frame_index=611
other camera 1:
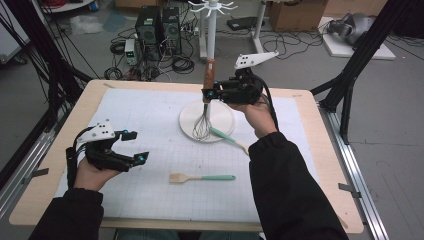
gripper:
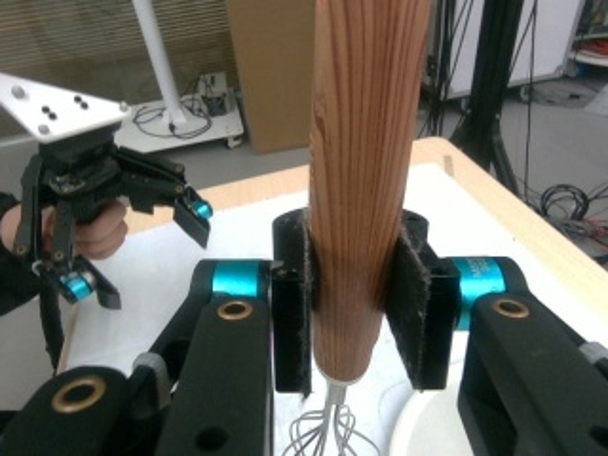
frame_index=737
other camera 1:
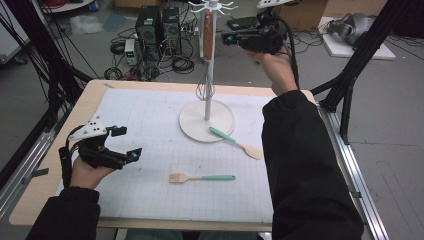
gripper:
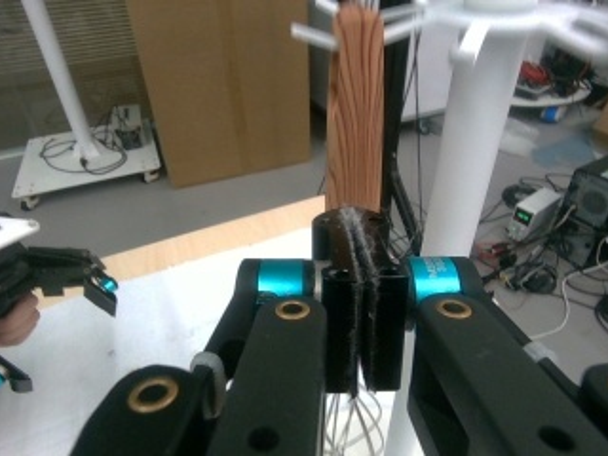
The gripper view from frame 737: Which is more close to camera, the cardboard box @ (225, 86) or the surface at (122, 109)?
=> The cardboard box @ (225, 86).
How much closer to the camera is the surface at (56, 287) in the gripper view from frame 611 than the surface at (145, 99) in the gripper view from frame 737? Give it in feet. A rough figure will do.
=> 7 feet.
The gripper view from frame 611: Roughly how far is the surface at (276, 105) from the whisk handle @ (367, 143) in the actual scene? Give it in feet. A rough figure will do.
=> About 6 feet.
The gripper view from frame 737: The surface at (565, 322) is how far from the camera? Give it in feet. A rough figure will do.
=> About 4 feet.
